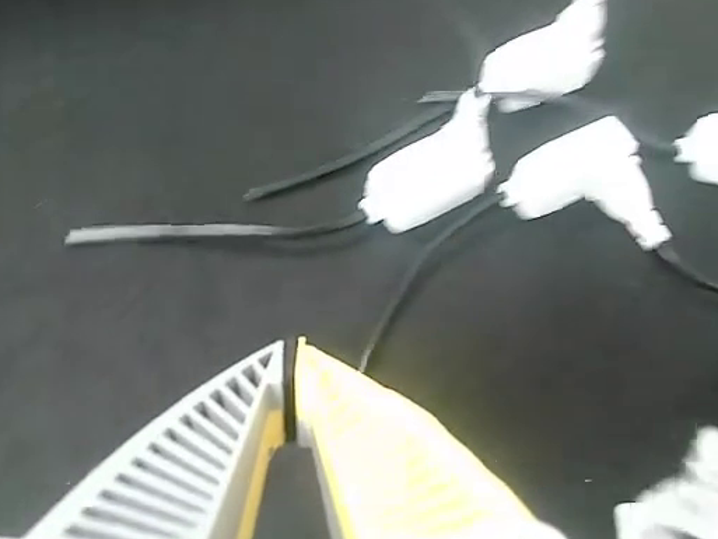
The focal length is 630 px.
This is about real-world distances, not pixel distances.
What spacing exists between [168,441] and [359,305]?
17.4 cm

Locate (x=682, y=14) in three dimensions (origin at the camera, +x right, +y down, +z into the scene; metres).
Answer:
(0.180, -0.142, 0.363)

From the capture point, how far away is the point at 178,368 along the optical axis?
0.244m

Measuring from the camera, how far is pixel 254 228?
0.276m

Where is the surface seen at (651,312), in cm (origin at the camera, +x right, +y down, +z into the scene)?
(12.1, 1.8, 27.4)

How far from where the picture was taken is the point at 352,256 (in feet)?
0.899

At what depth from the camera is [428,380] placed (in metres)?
0.252

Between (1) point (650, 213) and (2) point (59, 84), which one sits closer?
(1) point (650, 213)

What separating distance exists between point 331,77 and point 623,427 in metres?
0.207

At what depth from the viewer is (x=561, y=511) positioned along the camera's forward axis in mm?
233

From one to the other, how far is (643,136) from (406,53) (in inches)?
4.88

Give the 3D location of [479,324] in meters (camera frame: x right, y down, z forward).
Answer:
(0.049, 0.022, 0.265)

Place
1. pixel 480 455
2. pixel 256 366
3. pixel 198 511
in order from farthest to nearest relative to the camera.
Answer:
pixel 480 455 → pixel 256 366 → pixel 198 511

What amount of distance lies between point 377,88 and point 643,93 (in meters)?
0.136

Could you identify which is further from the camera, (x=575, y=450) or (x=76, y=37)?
(x=76, y=37)

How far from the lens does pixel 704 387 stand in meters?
0.261

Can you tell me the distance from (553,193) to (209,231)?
0.149 m

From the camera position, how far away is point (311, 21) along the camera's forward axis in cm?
33.9

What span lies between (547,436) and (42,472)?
18.4cm

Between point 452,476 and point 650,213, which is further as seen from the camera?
point 650,213

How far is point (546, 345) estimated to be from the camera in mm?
263

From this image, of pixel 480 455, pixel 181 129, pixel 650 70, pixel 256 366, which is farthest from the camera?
pixel 650 70

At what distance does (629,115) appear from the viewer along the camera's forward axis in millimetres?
325
